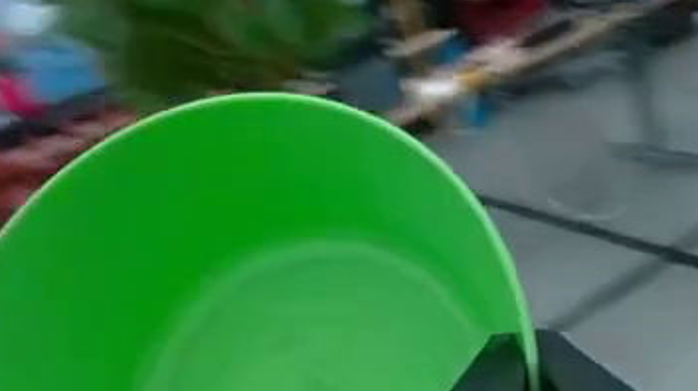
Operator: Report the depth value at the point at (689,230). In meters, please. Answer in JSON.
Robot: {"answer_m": 2.166}
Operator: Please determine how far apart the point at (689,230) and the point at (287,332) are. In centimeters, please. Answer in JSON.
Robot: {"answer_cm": 237.9}
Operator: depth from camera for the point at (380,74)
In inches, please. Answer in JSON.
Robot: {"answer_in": 88.7}
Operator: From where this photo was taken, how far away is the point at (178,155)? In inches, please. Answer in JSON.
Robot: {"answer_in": 5.8}
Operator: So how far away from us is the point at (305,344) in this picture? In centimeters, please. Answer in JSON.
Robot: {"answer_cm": 15.0}
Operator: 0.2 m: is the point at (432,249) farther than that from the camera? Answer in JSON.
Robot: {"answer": false}
